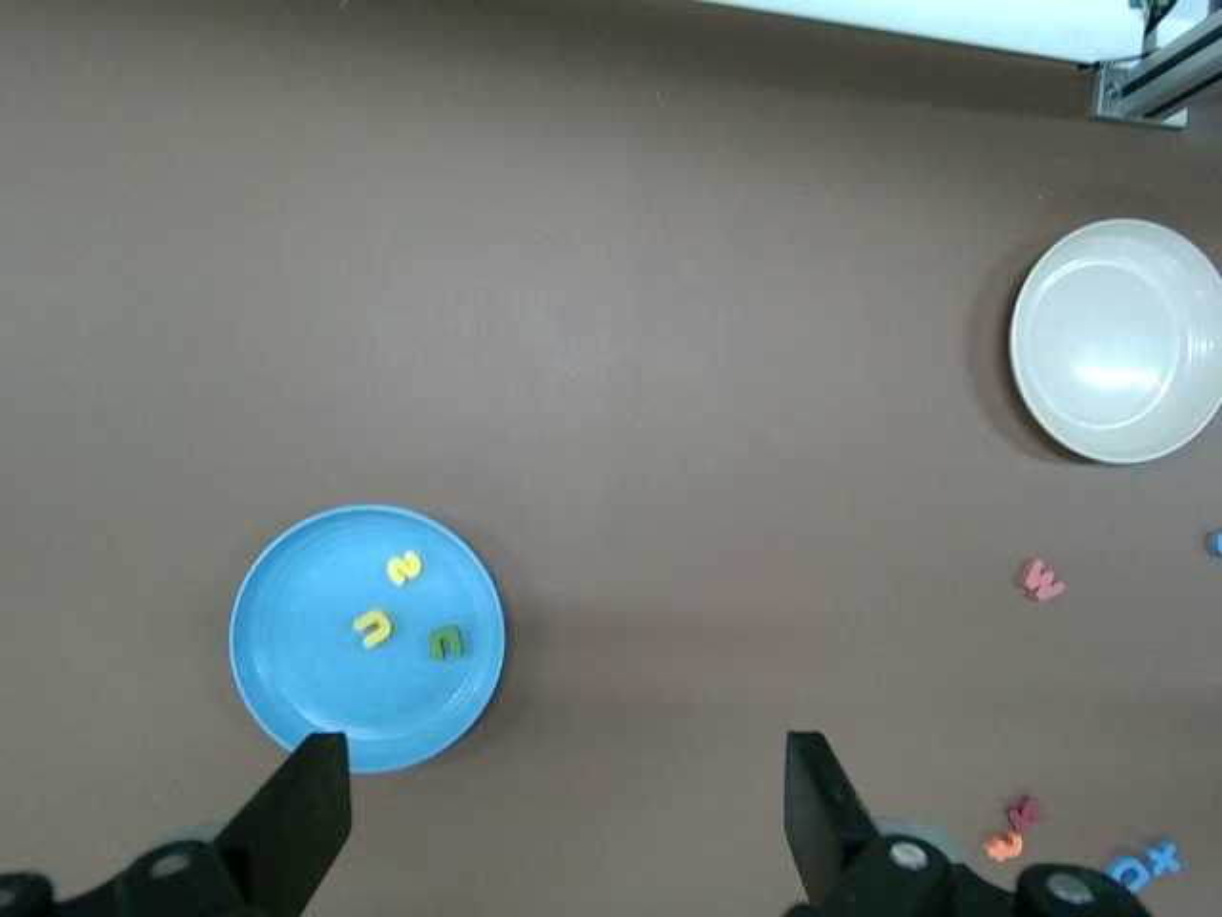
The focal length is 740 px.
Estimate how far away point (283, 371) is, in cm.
55.7
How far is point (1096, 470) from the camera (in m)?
0.619
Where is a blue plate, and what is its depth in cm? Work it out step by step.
Position in the image: (409, 692)
Opposite edges: (231, 639), (503, 639)
Span in the image = 503 - 231 = 272 px
True span ~ 19.8 cm
Depth = focal length * true span / span in the image = 740 * 19.8 / 272 = 53.9 cm
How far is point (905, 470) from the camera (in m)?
0.603
